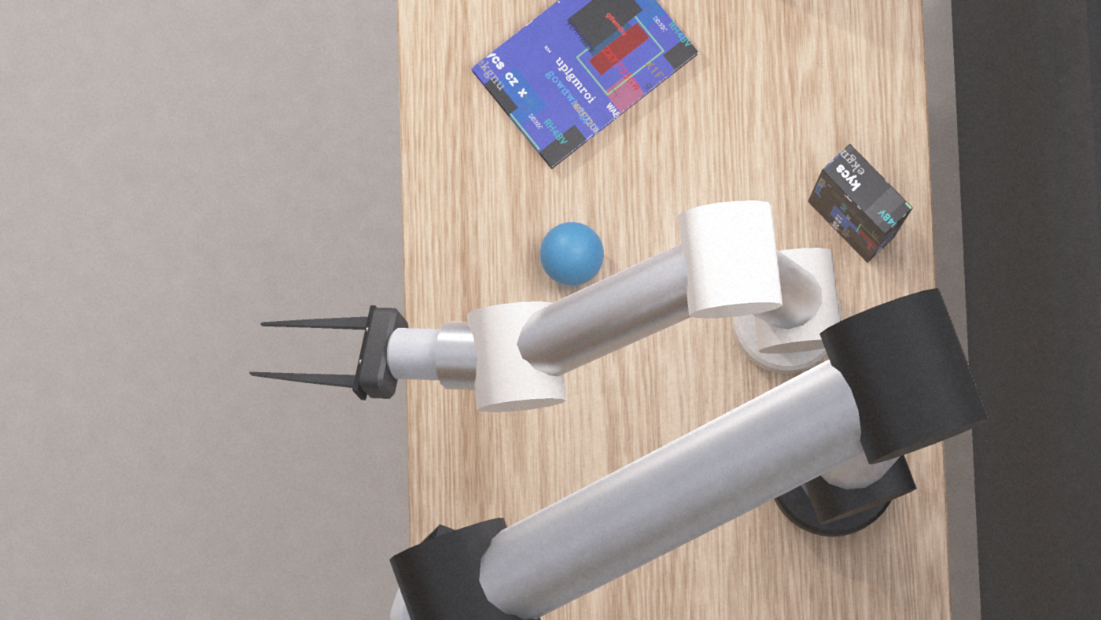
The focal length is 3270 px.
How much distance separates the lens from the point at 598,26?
343.7 centimetres

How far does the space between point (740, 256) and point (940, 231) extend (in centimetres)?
135.3

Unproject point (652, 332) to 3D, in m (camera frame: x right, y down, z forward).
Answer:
(0.094, 0.021, 3.015)

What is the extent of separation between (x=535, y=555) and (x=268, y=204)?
1664 mm

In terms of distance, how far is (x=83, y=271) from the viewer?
422.5 centimetres

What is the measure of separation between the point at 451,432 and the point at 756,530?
0.331 m

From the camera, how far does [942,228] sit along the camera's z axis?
423.7 cm

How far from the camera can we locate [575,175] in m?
3.430

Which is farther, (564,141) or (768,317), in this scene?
(564,141)

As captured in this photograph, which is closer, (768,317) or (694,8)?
(768,317)

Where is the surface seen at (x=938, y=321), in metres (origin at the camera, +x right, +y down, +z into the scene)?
(0.301, 0.009, 2.535)

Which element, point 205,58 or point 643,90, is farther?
point 205,58

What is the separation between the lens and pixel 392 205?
423.9cm

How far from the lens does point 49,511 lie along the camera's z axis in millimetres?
4179

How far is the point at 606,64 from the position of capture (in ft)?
11.258

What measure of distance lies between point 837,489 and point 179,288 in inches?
52.25

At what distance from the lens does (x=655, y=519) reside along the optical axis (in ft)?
8.559
